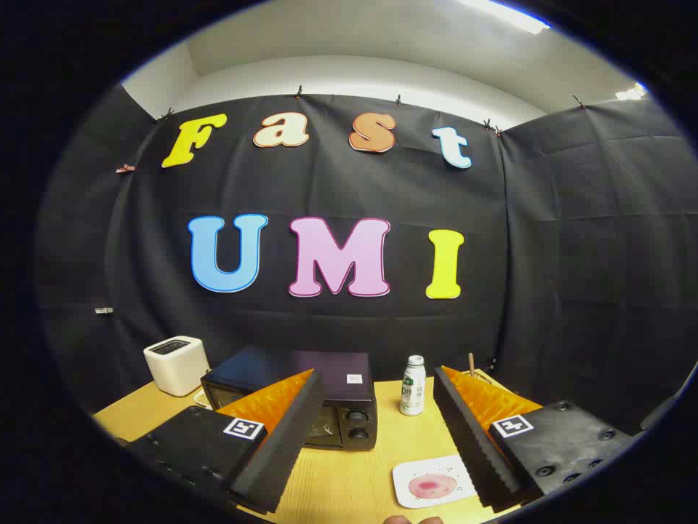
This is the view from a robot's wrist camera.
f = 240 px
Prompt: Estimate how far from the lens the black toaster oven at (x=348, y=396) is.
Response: about 33.0 centimetres

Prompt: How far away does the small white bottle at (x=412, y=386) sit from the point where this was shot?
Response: about 47.7 centimetres

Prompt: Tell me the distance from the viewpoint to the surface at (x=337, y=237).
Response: about 84.7 centimetres

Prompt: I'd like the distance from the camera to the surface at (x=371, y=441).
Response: about 31.0 centimetres

